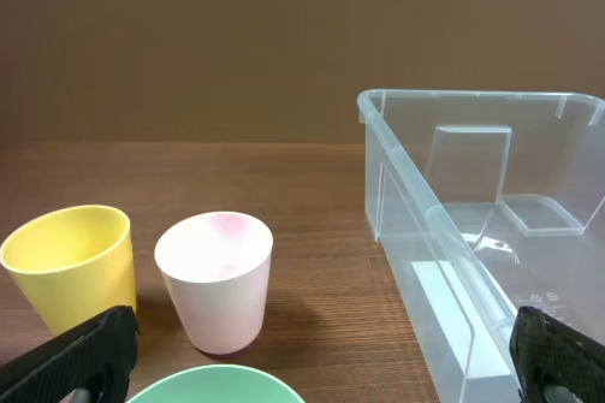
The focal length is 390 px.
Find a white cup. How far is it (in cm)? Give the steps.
Pixel: (214, 248)
Endpoints: (214, 212), (214, 353)
Apparent size = 353 - 212 = 141 px
Actual size ≈ 10.0 cm
Distance = focal length · actual size / apparent size = 390 · 10.0 / 141 = 27.7 cm
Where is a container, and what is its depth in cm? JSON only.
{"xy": [538, 191], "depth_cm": 49.2}
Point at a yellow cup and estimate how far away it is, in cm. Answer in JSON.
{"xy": [65, 253], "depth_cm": 29.6}
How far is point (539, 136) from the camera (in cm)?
45.5
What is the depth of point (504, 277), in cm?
36.7
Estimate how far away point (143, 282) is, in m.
0.343
